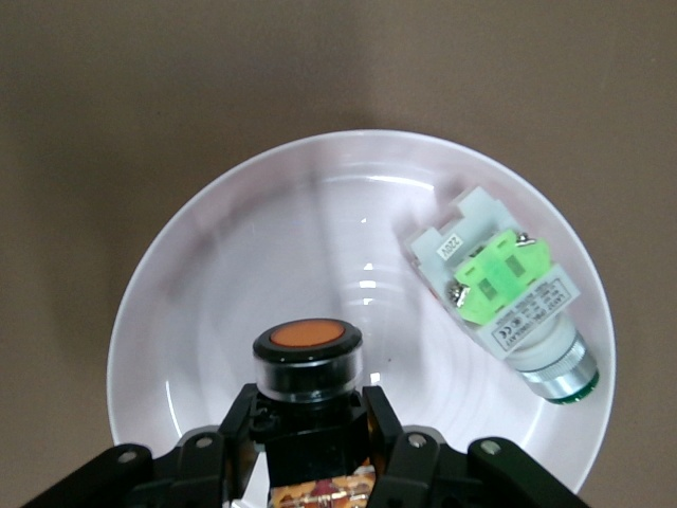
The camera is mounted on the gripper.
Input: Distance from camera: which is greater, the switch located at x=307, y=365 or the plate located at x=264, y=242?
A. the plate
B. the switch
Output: A
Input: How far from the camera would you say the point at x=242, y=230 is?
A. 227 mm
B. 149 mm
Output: B
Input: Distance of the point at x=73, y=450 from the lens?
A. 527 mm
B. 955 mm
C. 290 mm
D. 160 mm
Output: D
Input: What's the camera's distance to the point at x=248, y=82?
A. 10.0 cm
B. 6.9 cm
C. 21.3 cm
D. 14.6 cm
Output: D
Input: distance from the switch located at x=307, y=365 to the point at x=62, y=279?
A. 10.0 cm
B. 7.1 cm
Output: A
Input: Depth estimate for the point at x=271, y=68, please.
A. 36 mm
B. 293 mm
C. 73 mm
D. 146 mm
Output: D
